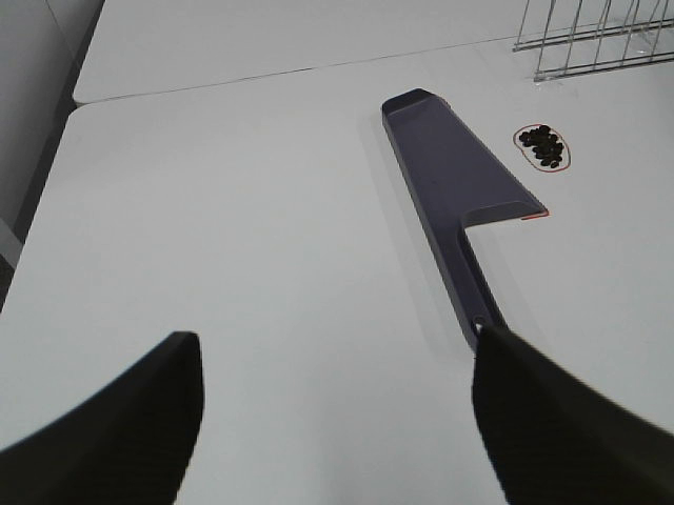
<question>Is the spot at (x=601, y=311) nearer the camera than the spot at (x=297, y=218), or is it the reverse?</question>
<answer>spot at (x=601, y=311)</answer>
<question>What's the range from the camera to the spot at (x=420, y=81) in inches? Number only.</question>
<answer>24.3</answer>
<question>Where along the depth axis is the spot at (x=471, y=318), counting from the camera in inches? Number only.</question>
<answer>16.0</answer>
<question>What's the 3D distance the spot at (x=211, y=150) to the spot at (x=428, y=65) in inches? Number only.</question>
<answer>11.1</answer>
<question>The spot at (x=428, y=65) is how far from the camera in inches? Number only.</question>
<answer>25.1</answer>
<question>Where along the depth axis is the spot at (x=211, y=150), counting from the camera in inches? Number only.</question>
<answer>22.2</answer>
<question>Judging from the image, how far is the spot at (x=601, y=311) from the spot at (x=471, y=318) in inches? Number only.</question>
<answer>3.9</answer>
